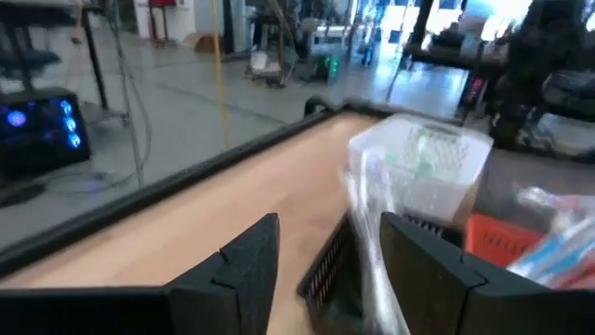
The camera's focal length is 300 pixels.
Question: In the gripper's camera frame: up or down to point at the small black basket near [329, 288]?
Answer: down

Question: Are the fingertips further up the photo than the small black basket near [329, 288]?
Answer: yes

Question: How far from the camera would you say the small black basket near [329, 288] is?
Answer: ~26.3 cm

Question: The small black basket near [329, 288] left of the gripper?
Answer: no

